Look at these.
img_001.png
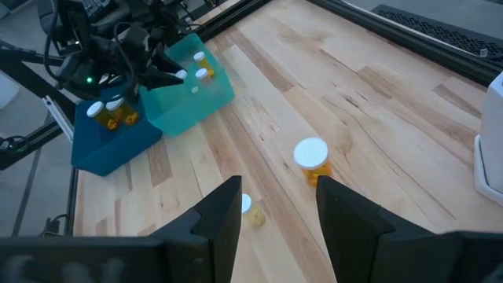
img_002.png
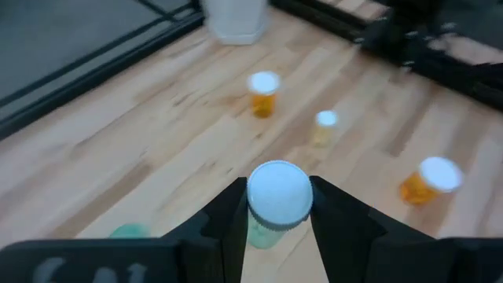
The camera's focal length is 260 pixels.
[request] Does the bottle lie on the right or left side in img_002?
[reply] Right.
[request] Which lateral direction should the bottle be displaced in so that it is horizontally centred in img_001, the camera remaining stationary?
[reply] Right.
